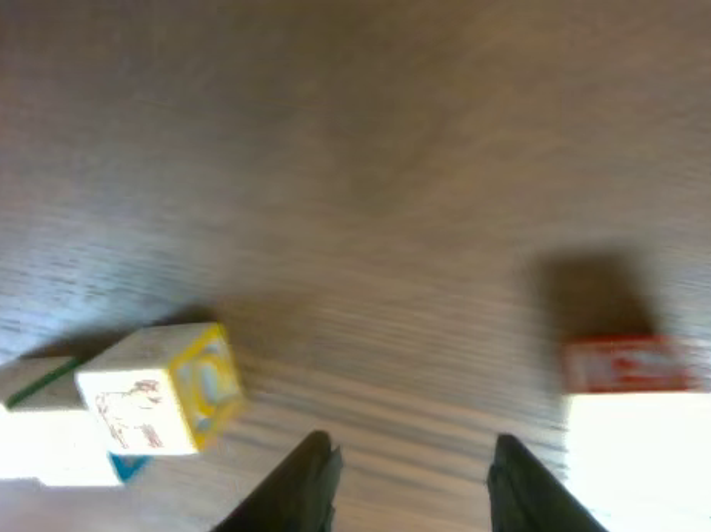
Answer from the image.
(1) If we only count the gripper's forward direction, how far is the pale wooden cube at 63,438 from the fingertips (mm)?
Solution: 44 millimetres
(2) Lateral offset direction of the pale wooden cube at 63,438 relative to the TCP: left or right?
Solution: left
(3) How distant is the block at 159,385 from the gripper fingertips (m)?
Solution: 0.082 metres
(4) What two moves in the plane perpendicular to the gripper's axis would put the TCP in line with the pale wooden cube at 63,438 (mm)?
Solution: left: 105 millimetres; down: 37 millimetres
